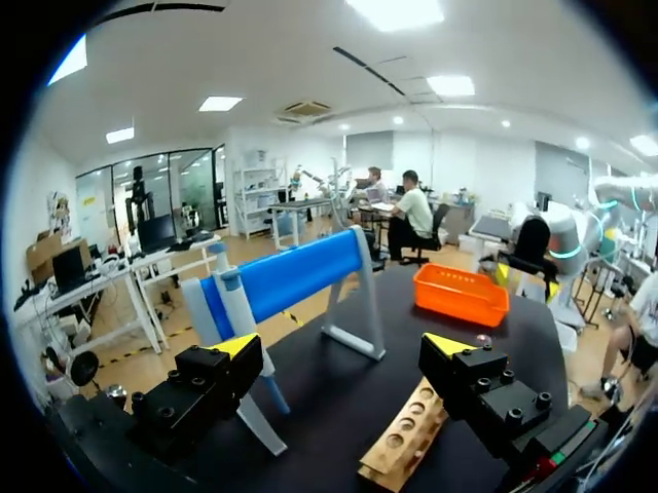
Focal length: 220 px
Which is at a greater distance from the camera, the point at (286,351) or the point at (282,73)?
The point at (282,73)

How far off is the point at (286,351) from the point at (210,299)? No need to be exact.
0.31 meters

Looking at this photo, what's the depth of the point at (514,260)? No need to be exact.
0.32 meters

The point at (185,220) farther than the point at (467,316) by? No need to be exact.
1.01 meters

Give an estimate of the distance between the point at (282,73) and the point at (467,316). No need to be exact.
3.15 meters

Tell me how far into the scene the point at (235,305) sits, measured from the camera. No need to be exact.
0.19 meters

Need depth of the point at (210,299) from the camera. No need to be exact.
0.19 meters

